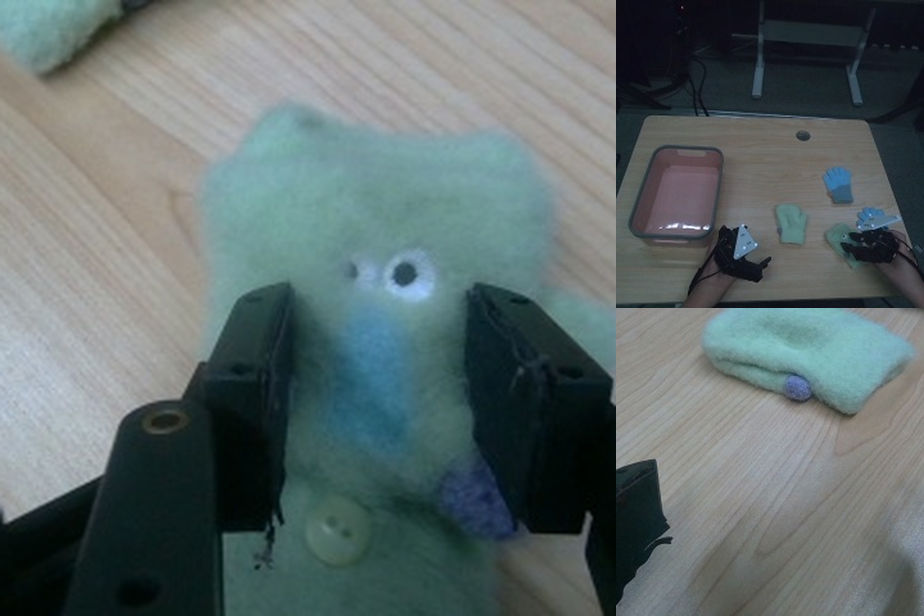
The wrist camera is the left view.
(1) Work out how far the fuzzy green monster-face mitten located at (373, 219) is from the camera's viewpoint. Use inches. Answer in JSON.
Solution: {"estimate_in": 4.0}
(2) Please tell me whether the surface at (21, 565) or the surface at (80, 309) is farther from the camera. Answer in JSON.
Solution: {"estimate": "surface at (80, 309)"}
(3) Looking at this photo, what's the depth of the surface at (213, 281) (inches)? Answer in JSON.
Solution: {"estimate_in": 4.8}
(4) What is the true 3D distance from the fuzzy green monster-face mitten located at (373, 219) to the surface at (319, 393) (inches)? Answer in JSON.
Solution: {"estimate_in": 1.3}
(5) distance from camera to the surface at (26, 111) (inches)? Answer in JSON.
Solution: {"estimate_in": 5.9}
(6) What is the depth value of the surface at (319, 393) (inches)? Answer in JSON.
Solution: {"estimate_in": 3.8}
